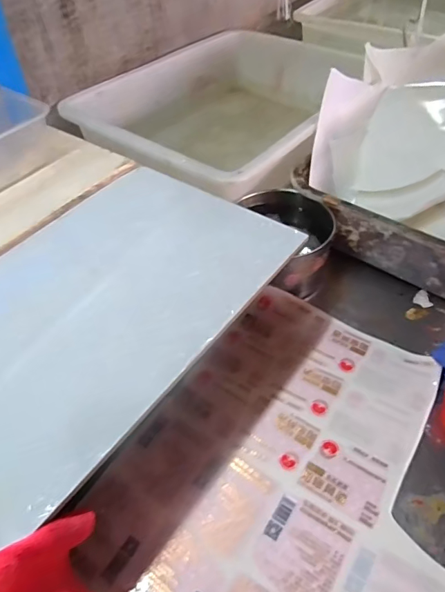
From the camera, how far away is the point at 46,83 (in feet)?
2.126

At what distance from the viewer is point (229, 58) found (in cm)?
88.9

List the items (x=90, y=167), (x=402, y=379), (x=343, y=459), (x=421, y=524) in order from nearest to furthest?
(x=421, y=524) → (x=343, y=459) → (x=402, y=379) → (x=90, y=167)

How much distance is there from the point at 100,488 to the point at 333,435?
23.2cm

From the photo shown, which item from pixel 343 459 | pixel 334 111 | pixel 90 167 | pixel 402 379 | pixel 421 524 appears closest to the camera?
pixel 421 524

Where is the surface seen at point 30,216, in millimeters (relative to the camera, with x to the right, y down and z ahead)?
(-213, -88, 483)

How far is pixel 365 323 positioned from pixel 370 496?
212 millimetres

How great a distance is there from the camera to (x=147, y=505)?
0.405m

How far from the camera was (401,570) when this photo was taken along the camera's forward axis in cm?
35.4

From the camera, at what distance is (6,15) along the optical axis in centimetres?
56.3

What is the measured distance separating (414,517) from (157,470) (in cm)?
23.7

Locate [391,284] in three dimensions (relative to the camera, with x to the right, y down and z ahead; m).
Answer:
(0.227, -0.015, 0.584)

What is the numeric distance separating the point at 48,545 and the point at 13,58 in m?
0.584

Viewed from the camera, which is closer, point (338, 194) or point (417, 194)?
point (417, 194)

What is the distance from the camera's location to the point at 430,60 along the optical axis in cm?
69.5

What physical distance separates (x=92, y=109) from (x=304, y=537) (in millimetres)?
644

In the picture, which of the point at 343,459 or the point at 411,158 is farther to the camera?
the point at 411,158

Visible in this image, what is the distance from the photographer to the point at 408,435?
0.432 metres

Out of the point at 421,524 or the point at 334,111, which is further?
the point at 334,111

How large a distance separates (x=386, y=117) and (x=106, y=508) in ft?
2.053

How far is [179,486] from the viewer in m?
0.416

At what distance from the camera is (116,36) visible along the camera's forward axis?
70.3 cm

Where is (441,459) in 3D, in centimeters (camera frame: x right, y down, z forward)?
(21.0, 15.6, 41.6)
